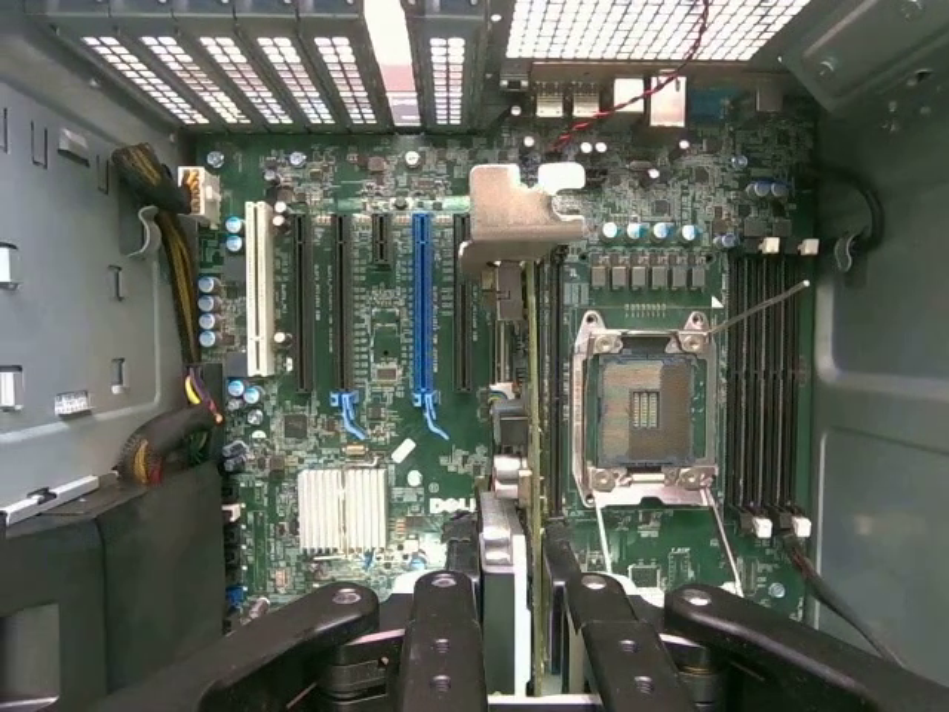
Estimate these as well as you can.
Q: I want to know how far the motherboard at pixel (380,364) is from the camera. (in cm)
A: It's 30.2 centimeters away.
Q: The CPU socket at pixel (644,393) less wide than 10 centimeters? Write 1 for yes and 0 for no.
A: 1
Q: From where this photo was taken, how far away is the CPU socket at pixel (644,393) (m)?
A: Its depth is about 0.305 meters.
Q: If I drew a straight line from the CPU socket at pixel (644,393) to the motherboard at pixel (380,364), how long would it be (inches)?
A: About 5.4 inches.
